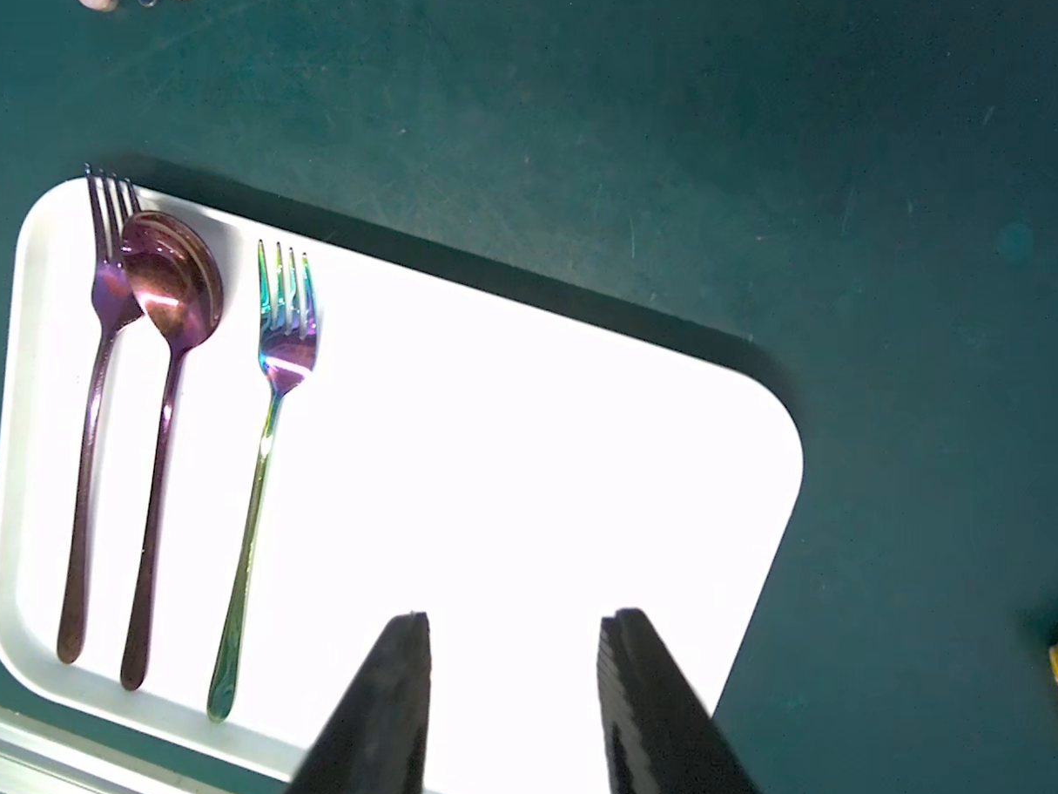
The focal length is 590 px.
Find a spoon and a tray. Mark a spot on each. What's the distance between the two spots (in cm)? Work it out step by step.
Spoon: pixel (169, 264), depth ≈ 21.8 cm
Tray: pixel (523, 471), depth ≈ 23.7 cm
Gap in the image plane ≈ 15.2 cm
Depth gap = 23.7 - 21.8 = 1.9 cm
Straight-line distance = sqrt(gap in the image plane^2 + depth gap^2) = sqrt(15.2^2 + 1.9^2) = 15.3 cm
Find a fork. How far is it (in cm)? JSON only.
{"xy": [291, 322], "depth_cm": 23.0}
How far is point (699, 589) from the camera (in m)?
0.239
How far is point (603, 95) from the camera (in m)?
0.212
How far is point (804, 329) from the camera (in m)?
0.221
